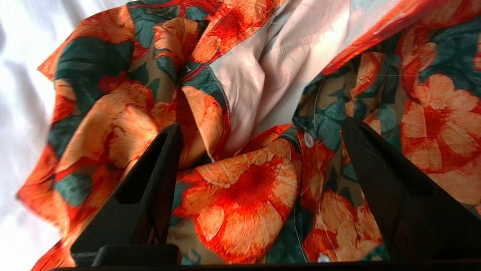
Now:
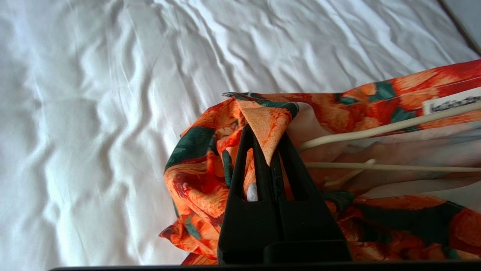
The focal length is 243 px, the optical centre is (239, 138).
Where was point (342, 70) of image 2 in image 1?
out of view
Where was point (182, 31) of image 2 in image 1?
out of view
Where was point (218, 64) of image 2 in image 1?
out of view
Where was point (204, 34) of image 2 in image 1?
out of view
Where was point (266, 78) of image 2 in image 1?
out of view
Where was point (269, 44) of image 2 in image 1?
out of view
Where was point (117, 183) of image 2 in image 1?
out of view
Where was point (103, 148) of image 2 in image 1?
out of view
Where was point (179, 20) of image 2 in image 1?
out of view
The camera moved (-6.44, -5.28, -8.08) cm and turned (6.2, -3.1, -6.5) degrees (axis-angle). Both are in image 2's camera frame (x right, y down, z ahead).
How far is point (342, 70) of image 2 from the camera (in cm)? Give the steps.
Match in image 1: out of view, so can't triangulate
Depth by eye ≈ 40.0 cm
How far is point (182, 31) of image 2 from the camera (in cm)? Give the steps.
Match in image 1: out of view, so can't triangulate
Depth by eye ≈ 36.5 cm
